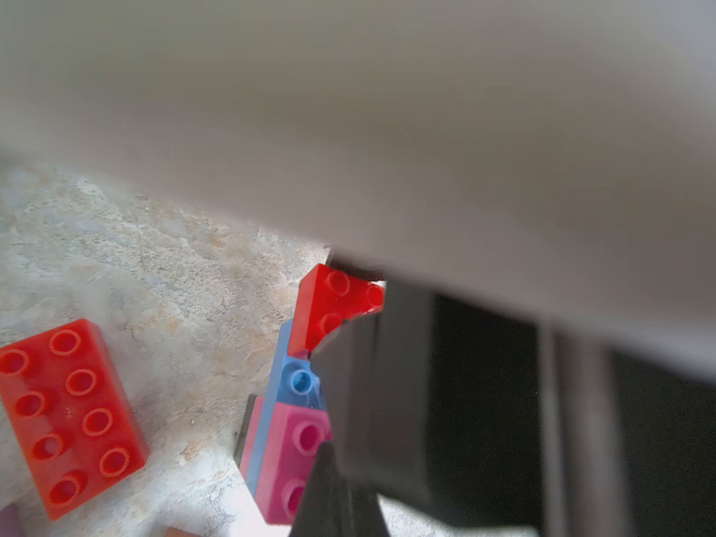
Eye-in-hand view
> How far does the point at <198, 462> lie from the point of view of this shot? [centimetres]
13 centimetres
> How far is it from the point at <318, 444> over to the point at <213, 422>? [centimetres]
8 centimetres
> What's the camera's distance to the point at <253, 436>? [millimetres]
119 millimetres
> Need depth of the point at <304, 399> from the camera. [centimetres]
10 centimetres
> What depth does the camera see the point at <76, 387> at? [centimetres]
11 centimetres
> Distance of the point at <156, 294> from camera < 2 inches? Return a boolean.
False
